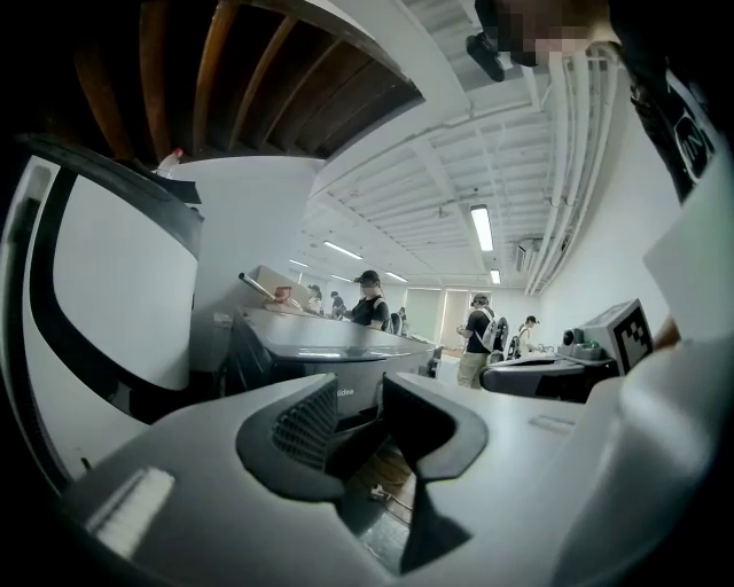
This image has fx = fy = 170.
Operator: The surface at <405, 212> or the surface at <340, 169>: which one is farther away from the camera?
Robot: surface at <405, 212>
Operator: Check whether the distance from the camera to the surface at <419, 239> exceeds 1.6 m.
Robot: Yes.
Operator: How much more distant from the viewpoint is the surface at <323, 151> than the surface at <366, 420>, in meters? Leave out the unit.
Robot: 1.35
